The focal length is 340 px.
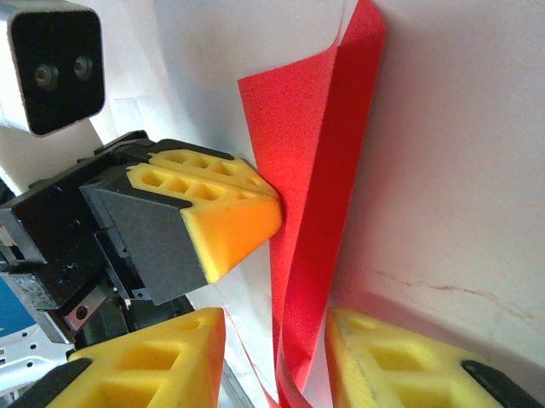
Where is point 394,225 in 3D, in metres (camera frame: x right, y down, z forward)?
(0.035, 0.006, 0.094)

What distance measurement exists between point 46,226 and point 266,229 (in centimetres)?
8.3

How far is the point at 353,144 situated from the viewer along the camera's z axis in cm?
9.4

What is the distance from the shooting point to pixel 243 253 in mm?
135

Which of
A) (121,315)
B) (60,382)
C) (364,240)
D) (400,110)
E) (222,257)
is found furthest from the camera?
(121,315)

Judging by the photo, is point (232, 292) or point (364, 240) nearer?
point (364, 240)

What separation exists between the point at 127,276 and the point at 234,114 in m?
0.093

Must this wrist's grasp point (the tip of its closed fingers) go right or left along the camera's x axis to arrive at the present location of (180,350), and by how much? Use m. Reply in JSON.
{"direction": "left", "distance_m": 0.020}

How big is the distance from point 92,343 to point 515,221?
1.506 feet

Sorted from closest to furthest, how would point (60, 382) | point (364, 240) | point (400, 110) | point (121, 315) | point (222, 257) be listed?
point (60, 382)
point (400, 110)
point (364, 240)
point (222, 257)
point (121, 315)

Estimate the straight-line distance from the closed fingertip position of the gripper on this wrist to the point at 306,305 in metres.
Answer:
0.037

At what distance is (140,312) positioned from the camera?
45.5 centimetres

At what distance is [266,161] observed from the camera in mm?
142

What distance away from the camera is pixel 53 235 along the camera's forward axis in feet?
0.412

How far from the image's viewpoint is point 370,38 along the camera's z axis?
0.258 feet

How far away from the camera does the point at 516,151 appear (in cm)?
6.2

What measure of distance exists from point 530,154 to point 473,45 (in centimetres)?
2.3

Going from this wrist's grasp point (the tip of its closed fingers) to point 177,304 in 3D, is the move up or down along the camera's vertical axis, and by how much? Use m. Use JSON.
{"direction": "down", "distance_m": 0.106}

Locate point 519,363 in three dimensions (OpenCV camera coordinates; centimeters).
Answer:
(5.5, 3.5, 7.3)

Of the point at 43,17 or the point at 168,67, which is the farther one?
the point at 168,67

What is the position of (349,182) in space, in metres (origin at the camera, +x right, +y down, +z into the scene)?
(0.023, -0.007, 0.100)

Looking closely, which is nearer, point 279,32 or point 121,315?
point 279,32

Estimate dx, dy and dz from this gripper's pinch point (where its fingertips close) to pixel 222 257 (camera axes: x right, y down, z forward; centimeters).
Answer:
(-2.0, -1.3, 3.6)

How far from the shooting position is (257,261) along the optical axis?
19.2cm

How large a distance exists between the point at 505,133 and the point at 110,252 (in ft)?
0.483

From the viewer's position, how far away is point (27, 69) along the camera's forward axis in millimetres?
114

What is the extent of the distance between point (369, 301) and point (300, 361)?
1.95 inches
